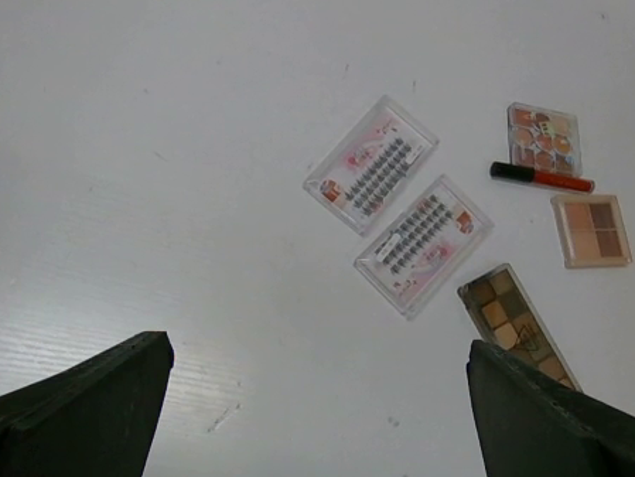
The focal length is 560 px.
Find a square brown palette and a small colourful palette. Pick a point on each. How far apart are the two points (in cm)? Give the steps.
Square brown palette: at (591, 230), depth ≈ 50.9 cm
Small colourful palette: at (545, 139), depth ≈ 52.3 cm
Offset in the image plane ≈ 9.5 cm
Depth offset = 52.3 - 50.9 = 1.4 cm
Straight-line distance = √(offset in the image plane² + depth offset²) = √(9.5² + 1.4²) = 9.6 cm
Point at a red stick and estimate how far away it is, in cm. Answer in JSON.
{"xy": [543, 179], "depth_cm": 50.4}
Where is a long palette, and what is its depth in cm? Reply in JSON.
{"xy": [515, 324], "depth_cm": 45.9}
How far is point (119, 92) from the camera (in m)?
0.426
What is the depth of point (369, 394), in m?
0.416
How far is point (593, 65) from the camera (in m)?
0.571
